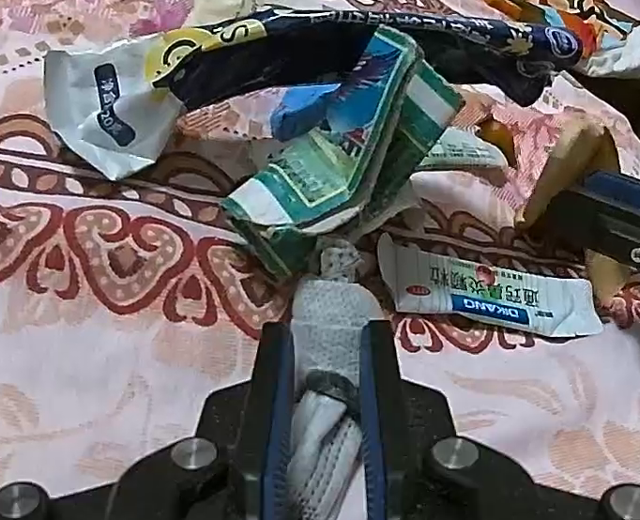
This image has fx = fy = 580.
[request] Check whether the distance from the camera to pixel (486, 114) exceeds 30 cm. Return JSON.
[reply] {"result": false}
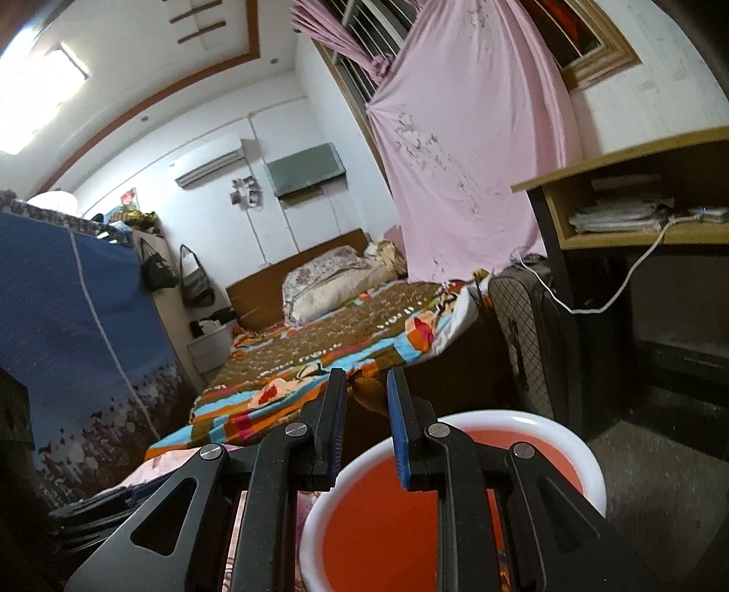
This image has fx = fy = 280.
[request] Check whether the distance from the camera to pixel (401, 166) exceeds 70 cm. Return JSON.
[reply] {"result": true}
